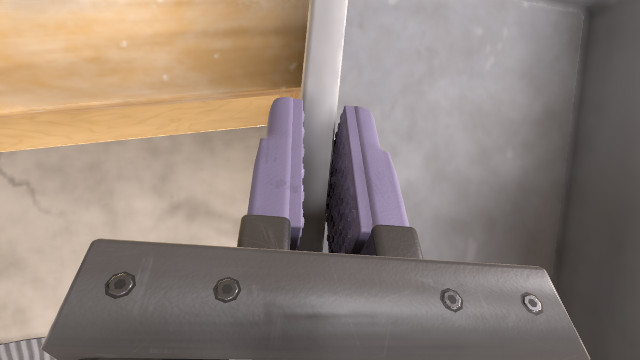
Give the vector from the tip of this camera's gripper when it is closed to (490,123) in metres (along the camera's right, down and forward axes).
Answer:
(0.164, -0.039, 0.194)

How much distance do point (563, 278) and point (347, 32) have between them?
314 millimetres

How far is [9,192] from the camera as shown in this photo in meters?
1.056

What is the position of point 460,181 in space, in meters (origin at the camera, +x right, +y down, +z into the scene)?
(0.133, 0.001, 0.322)

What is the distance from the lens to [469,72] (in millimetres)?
318

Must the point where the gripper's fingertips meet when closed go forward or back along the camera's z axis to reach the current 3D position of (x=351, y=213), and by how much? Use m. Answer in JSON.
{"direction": "back", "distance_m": 0.040}

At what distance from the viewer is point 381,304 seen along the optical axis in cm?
6.4

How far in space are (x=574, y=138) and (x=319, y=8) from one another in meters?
0.332

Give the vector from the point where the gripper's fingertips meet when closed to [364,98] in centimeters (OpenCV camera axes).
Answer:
(4.2, -5.8, 17.4)

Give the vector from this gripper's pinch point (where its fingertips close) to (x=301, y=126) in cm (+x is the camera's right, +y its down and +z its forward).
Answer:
(-0.4, -0.2, -2.5)

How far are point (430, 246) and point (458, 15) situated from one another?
0.216 metres

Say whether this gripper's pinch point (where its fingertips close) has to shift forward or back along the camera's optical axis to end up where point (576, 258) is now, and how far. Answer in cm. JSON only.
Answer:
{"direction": "forward", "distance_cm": 19.2}

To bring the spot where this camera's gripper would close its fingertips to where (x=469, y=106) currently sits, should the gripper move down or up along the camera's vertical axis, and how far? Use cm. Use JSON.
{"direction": "up", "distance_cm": 5.5}

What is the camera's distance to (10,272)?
1069 millimetres

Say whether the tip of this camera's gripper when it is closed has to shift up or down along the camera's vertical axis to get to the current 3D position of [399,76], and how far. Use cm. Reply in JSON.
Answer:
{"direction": "up", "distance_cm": 7.9}

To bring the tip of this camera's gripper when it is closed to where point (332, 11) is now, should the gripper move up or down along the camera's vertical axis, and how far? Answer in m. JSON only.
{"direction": "up", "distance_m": 0.045}

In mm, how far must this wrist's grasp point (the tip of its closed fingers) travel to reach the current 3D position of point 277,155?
39

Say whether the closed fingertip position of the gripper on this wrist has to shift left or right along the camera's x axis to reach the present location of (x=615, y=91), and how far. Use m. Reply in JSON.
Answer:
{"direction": "right", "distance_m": 0.263}

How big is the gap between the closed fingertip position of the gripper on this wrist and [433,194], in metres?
0.219

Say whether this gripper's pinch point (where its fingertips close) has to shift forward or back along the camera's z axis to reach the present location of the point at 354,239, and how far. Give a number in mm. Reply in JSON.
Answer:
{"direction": "back", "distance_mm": 42}
